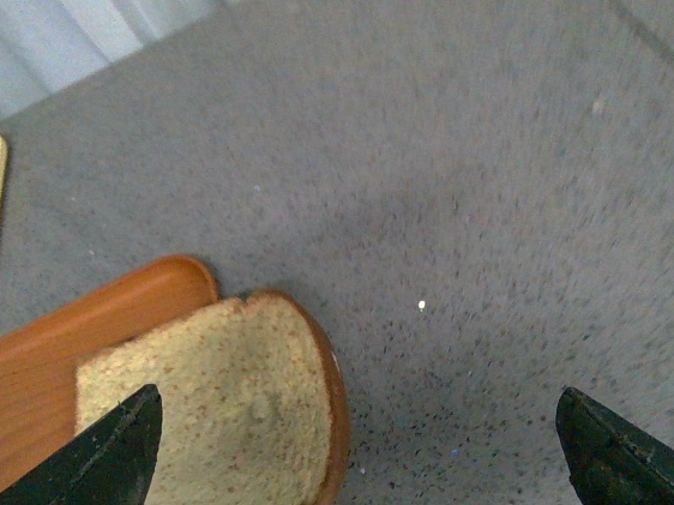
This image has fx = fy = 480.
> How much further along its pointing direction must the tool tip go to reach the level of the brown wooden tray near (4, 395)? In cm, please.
14.3 cm
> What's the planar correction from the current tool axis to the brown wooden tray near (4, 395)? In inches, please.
left 8.0 in, down 5.1 in
